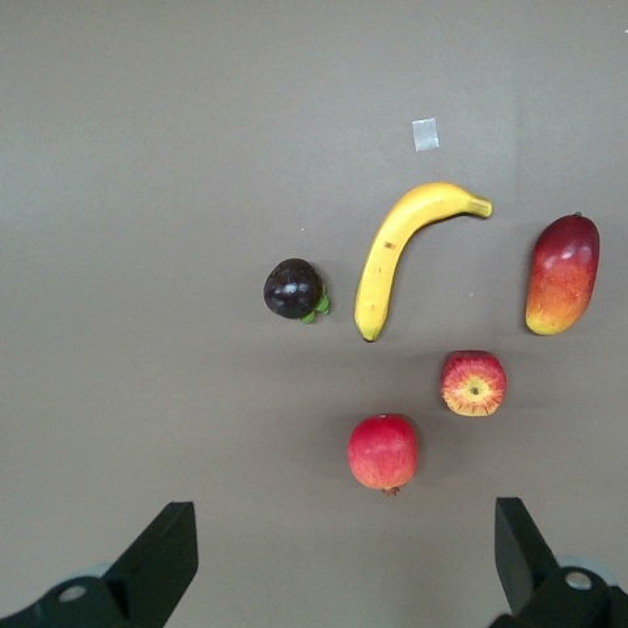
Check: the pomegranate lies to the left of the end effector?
No
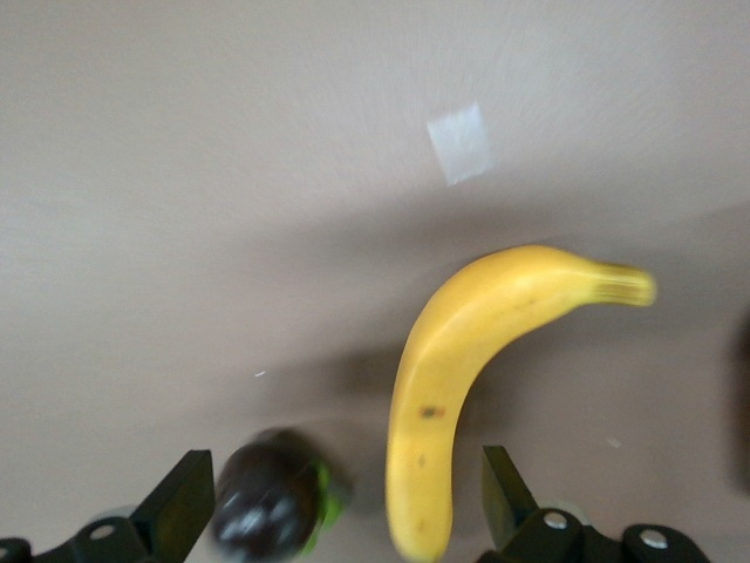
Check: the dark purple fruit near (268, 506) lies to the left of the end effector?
Yes
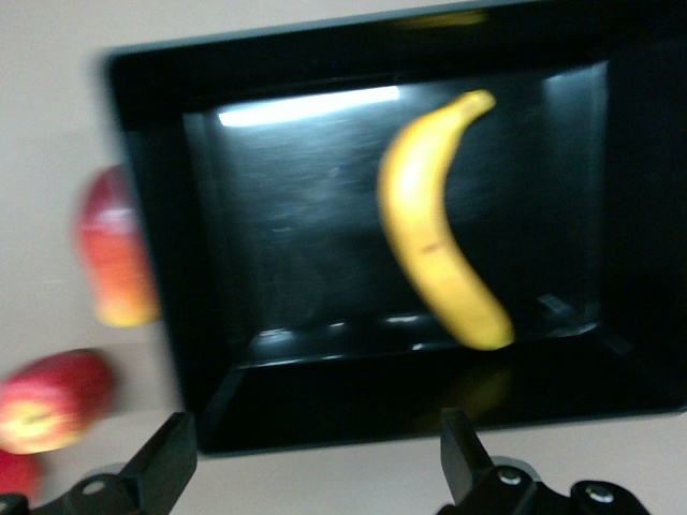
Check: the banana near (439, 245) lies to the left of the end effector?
No
